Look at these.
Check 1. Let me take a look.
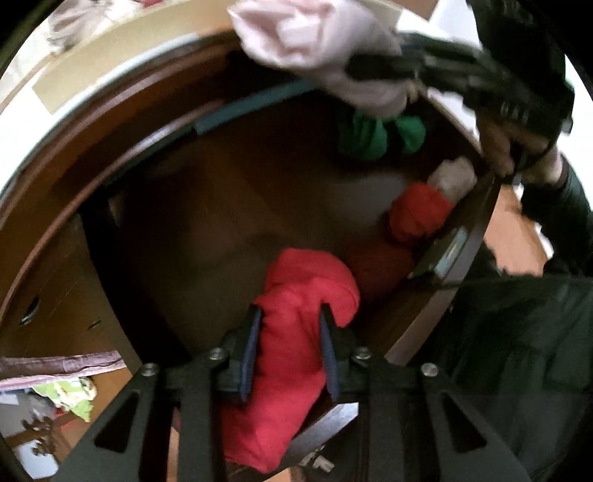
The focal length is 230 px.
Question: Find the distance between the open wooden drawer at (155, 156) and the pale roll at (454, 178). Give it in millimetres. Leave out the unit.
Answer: 313

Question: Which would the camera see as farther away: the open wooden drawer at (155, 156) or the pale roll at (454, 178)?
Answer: open wooden drawer

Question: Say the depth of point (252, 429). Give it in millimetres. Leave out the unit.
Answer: 70

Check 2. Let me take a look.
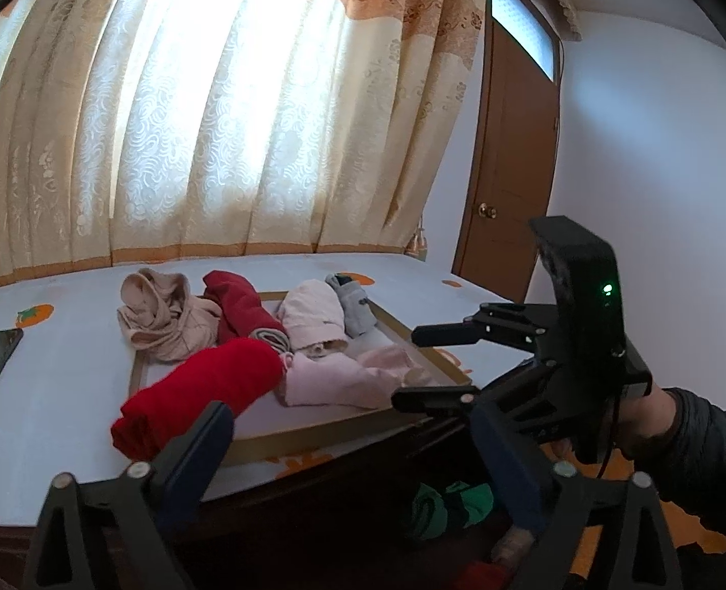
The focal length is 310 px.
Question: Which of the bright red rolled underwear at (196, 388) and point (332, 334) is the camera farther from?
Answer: point (332, 334)

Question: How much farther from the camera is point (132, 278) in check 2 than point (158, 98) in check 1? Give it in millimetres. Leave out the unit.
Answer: 128

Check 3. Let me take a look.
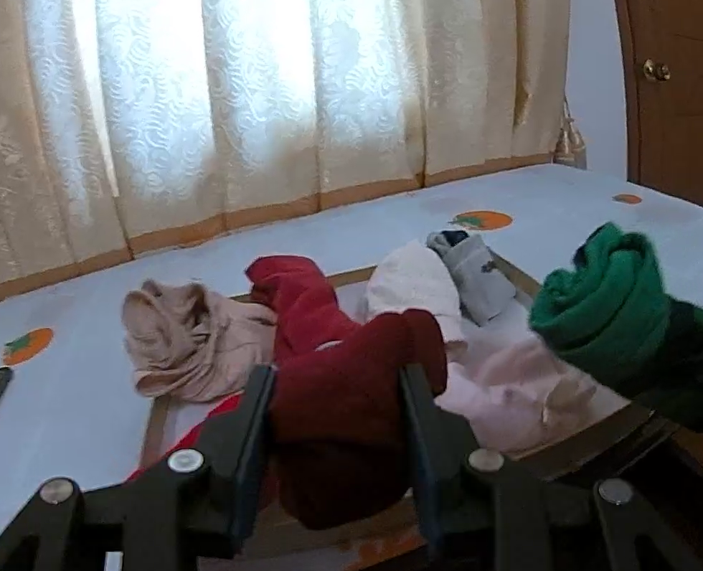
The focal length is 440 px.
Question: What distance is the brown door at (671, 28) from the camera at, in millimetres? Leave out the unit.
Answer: 786

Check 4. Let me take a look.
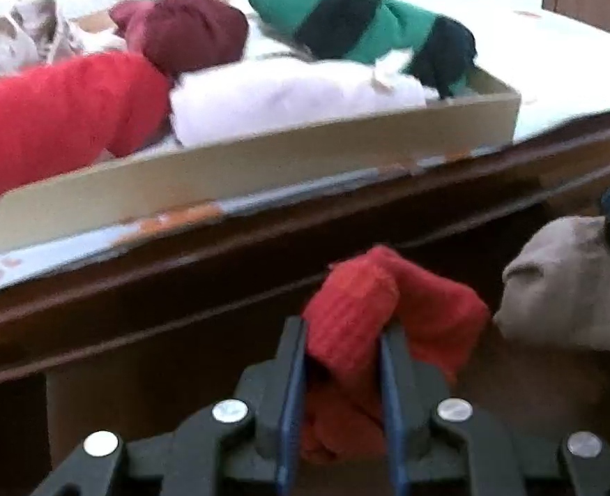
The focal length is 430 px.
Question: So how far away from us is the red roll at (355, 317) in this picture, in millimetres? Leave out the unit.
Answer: 99

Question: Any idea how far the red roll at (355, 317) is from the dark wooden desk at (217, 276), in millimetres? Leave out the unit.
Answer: 104

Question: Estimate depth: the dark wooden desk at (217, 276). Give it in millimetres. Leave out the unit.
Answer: 189

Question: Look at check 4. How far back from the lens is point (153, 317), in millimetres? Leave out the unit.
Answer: 189

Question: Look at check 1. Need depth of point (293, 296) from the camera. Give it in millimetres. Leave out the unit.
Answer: 113

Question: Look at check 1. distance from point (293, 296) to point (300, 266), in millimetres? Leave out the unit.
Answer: 27

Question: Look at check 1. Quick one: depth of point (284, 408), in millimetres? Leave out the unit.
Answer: 79

